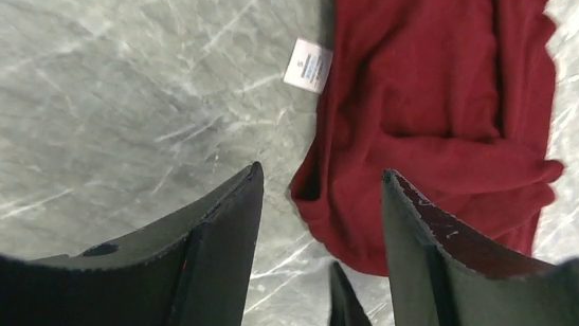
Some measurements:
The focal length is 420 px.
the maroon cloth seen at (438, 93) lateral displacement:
0.09 meters to the right
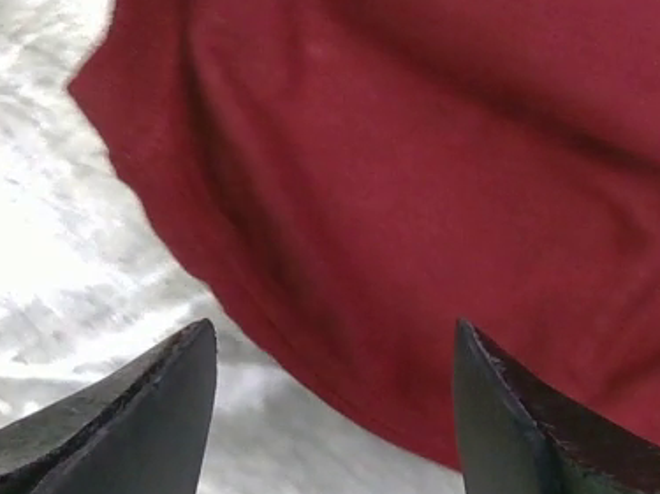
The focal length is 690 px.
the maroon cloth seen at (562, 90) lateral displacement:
0.05 meters to the right
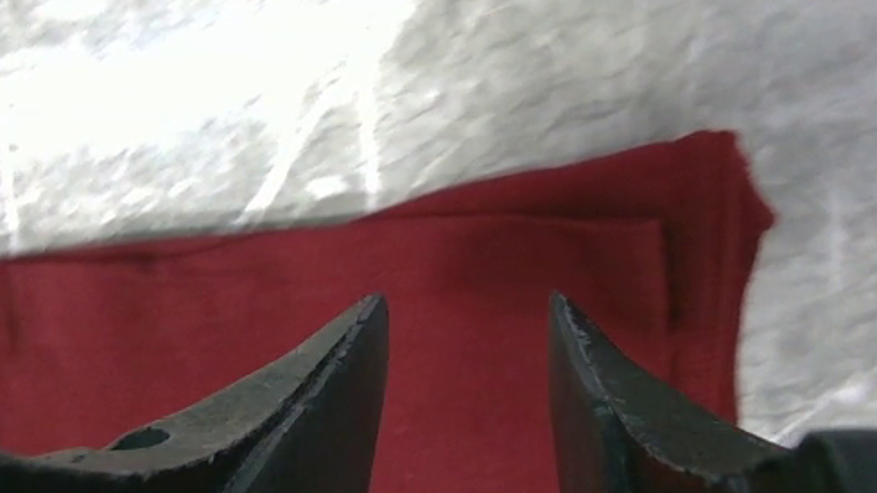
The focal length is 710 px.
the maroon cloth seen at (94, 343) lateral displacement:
0.10 meters to the left
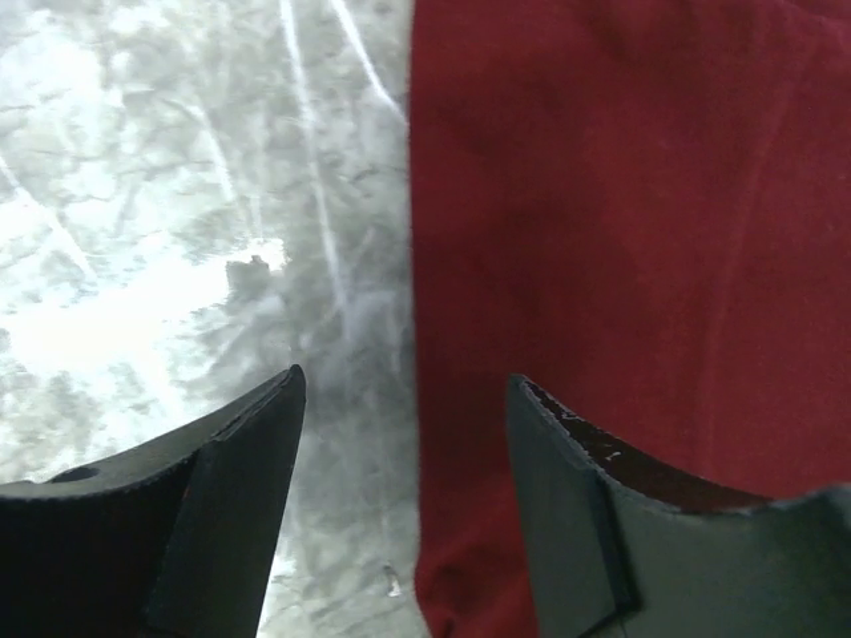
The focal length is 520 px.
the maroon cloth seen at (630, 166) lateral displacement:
0.07 meters to the right
